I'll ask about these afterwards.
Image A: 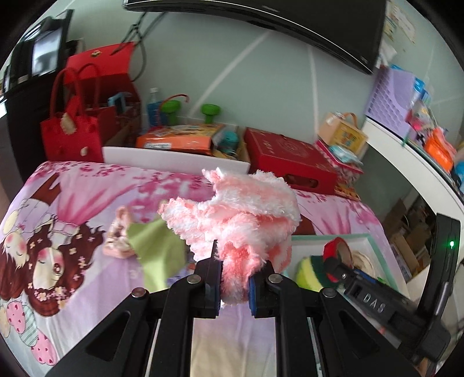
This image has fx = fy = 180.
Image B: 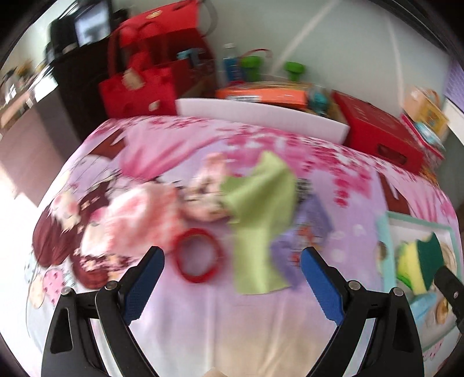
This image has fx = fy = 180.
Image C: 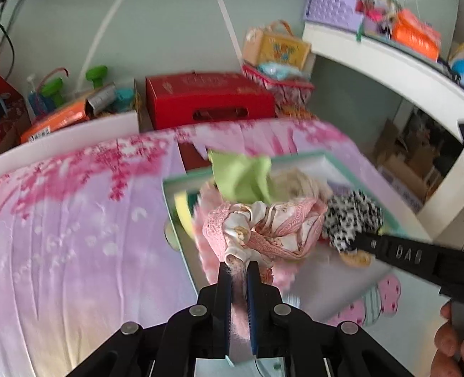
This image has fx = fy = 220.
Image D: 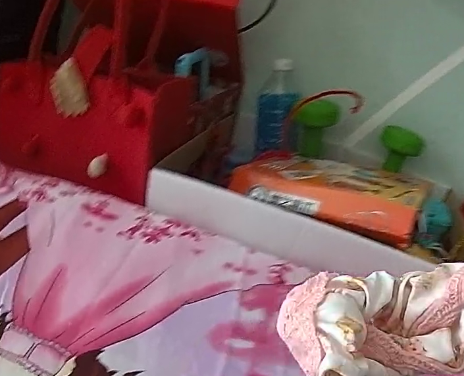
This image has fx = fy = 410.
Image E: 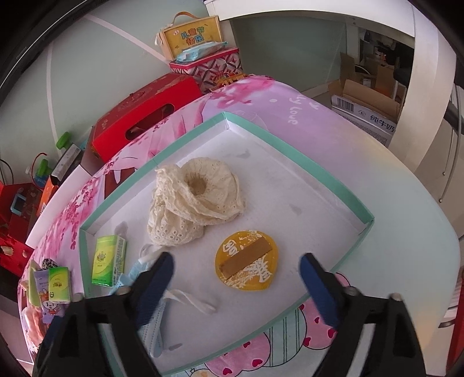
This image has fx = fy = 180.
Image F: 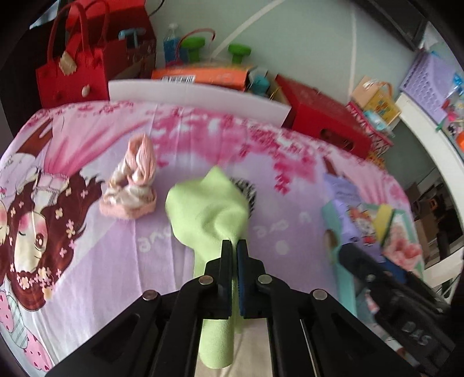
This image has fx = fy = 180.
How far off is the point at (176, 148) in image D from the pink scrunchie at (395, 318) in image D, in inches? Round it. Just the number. 17
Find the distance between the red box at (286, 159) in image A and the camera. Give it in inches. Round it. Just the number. 21
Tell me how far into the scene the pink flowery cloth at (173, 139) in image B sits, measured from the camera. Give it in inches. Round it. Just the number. 13
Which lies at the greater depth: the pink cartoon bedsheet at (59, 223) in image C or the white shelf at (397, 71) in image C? white shelf
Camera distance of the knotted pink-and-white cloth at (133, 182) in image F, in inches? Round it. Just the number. 6
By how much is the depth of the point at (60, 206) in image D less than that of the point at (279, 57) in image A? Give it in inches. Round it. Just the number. 3
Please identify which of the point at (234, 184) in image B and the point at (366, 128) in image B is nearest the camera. point at (234, 184) in image B
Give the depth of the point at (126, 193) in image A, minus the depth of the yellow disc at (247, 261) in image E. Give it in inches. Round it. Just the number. 8
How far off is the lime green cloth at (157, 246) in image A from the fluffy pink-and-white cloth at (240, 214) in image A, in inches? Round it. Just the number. 7
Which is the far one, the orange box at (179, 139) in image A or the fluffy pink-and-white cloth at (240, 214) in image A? orange box
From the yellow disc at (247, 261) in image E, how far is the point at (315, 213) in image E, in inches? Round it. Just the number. 3
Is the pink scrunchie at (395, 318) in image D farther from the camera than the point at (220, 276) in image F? yes
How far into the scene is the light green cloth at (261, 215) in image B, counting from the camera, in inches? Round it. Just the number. 7
